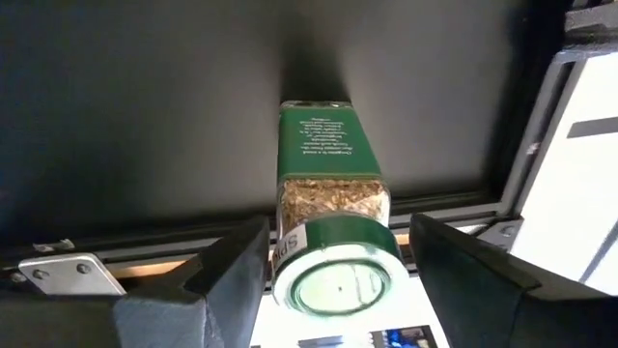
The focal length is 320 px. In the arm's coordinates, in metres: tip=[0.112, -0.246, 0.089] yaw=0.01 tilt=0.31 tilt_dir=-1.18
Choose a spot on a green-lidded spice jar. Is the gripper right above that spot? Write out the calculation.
Green-lidded spice jar: at (328, 165)
Where the gripper would land: (343, 229)
Gap right in the image ≈ -0.002 m
Gap up in the image ≈ 0.011 m
Image right, in the arm's axes = (cos(yaw), sin(yaw)) = (cos(0.01), sin(0.01)) = (1.000, 0.010)
Image up, in the arm's axes = (-sin(yaw), cos(yaw)) = (-0.010, 1.000)
Move = gap right × image right + gap up × image up = -0.002 × (1.000, 0.010) + 0.011 × (-0.010, 1.000) = (-0.002, 0.011) m
New position = tip + move = (0.112, -0.246) + (-0.002, 0.011) = (0.110, -0.235) m
Length of the move = √((-0.002)² + 0.011²) = 0.011 m
Lined up (within 0.02 m)? 0.011 < 0.02, so yes
